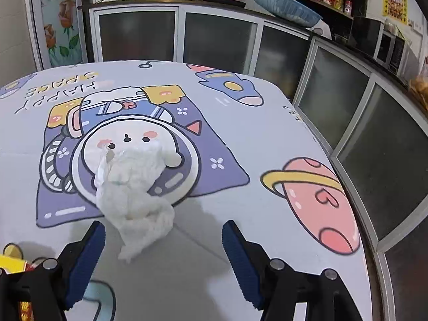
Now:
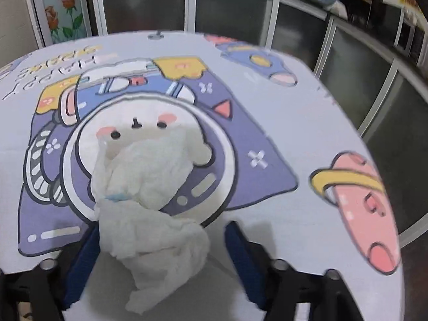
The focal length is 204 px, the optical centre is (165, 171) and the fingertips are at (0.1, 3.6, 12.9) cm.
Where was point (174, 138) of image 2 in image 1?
[154, 149]
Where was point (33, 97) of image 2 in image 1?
[43, 113]
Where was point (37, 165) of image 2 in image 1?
[50, 166]
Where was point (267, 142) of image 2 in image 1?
[228, 150]
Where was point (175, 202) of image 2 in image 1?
[153, 190]
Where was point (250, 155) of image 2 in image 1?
[212, 160]
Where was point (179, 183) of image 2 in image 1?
[155, 177]
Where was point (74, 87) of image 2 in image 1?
[78, 108]
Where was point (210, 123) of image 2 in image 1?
[183, 138]
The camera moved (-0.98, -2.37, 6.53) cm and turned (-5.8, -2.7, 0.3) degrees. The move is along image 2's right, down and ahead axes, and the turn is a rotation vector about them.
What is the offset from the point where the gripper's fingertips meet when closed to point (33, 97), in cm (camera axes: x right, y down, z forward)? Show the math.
Same point in image 1: (43, 113)
Lens distortion: too large to triangulate
Depth ≈ 23.9 cm
Right of the camera ≈ -19.4 cm
Down from the camera ≈ -11.0 cm
From the fingertips = (right, down, depth) - fingertips = (-19.4, -11.0, 23.9) - (0.1, 3.6, 12.9) = (-19.5, -14.6, 11.0) cm
Would the fingertips close on that exact spot? no
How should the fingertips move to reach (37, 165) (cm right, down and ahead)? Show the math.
Same point in image 1: (50, 166)
Lens distortion: too large to triangulate
Depth ≈ 17.0 cm
Right of the camera ≈ -12.5 cm
Down from the camera ≈ -0.6 cm
From the fingertips = (right, down, depth) - fingertips = (-12.5, -0.6, 17.0) - (0.1, 3.6, 12.9) = (-12.6, -4.2, 4.1) cm
Would the fingertips close on that exact spot? no
